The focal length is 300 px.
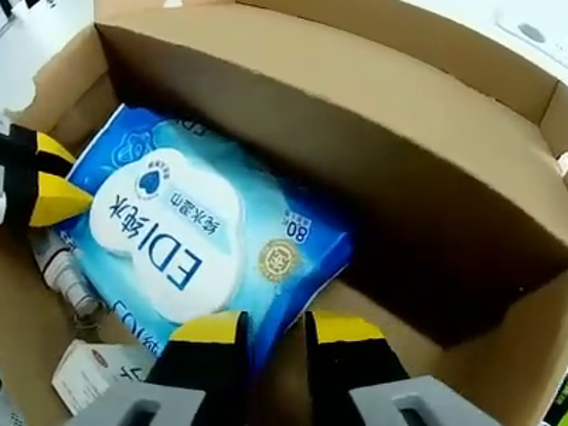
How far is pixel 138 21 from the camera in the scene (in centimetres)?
14.4

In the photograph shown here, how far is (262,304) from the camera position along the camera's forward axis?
120 millimetres

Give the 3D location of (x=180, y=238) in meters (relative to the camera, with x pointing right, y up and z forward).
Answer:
(-0.049, -0.013, 0.135)

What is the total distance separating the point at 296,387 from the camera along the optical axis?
127 mm

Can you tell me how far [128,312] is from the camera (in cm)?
12.5

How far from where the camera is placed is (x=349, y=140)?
9.3 centimetres

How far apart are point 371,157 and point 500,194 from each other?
4.3 centimetres

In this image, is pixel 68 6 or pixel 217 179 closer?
pixel 217 179

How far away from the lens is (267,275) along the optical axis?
0.125 metres

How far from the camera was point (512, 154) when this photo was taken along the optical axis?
0.286ft

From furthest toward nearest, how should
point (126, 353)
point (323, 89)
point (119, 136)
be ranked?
point (119, 136) → point (126, 353) → point (323, 89)

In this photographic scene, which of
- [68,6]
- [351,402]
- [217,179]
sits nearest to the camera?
[351,402]

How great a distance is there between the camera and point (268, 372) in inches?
5.20

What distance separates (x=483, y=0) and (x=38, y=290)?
0.520 m

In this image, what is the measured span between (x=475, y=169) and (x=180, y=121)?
0.154 meters

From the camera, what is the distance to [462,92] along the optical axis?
0.144 meters

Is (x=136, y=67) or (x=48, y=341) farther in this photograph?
(x=136, y=67)

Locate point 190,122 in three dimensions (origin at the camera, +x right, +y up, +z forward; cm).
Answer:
(-5.4, 5.2, 16.2)

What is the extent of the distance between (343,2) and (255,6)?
0.093 meters

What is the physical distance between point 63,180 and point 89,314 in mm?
81

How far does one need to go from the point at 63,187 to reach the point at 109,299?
0.070 m

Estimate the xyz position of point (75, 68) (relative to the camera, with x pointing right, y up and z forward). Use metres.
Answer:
(-0.150, 0.099, 0.156)
